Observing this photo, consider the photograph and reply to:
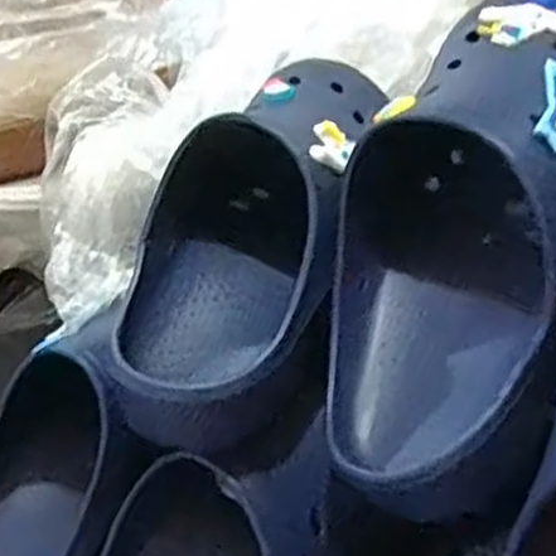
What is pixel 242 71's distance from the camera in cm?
55.8

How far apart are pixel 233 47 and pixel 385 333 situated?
23.7cm

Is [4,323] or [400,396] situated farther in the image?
[4,323]

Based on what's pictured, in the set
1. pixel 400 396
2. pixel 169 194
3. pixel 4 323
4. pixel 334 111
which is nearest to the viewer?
pixel 400 396

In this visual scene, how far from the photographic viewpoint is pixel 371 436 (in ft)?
1.327

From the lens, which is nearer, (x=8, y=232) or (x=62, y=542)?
(x=62, y=542)

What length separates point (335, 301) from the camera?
1.436 feet

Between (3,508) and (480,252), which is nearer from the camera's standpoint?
(480,252)

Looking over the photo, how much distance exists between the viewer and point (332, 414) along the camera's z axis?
0.412m

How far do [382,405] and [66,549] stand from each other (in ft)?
0.583

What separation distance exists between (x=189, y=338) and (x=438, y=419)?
0.398 ft

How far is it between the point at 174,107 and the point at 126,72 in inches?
1.96

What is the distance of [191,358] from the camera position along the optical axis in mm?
427

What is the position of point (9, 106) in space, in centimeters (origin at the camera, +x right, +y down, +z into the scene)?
(-17.6, -11.3, 57.8)

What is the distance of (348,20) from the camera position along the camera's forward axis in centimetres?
57.7

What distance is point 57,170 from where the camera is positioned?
1.816 ft

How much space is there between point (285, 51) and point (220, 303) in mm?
192

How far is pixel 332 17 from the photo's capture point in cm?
57.5

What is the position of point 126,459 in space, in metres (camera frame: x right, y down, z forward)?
(-0.076, 0.090, 0.453)

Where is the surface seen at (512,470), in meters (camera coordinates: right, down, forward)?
(0.098, 0.081, 0.390)

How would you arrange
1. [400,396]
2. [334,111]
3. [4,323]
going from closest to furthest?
1. [400,396]
2. [334,111]
3. [4,323]

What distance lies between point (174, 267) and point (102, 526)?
0.444 feet

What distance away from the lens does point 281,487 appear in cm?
44.1
